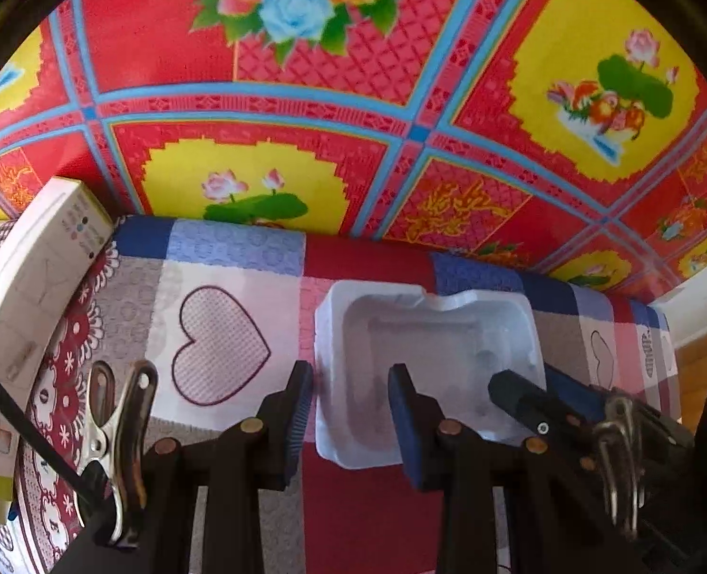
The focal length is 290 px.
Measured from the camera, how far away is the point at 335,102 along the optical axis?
0.102 m

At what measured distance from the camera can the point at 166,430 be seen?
11.2cm

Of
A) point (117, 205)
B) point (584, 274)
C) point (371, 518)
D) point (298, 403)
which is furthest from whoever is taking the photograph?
point (584, 274)

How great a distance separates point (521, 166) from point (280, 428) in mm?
155

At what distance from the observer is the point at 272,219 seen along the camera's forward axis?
168 mm

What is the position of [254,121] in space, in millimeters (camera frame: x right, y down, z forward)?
(-43, -72, 108)

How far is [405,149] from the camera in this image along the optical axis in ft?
0.403

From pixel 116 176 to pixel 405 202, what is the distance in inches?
6.81

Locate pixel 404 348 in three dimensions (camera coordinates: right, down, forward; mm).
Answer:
(25, 30, 139)

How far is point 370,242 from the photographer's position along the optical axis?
0.597 feet

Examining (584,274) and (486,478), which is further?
(584,274)

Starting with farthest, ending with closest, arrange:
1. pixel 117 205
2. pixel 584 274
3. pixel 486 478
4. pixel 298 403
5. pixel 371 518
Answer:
pixel 584 274 > pixel 117 205 > pixel 371 518 > pixel 298 403 > pixel 486 478

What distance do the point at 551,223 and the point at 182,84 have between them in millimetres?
216

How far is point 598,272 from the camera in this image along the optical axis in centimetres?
20.3

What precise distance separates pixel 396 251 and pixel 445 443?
132 millimetres

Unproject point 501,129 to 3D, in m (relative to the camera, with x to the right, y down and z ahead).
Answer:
(0.066, -0.071, 0.106)

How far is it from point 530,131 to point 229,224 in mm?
172

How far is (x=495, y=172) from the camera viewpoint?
0.130m

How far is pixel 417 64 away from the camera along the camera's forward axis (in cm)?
8.4

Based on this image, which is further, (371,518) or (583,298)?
(583,298)

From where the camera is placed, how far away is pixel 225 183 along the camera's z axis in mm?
140

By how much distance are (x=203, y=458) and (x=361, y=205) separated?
14.0 cm

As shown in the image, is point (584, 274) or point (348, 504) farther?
point (584, 274)
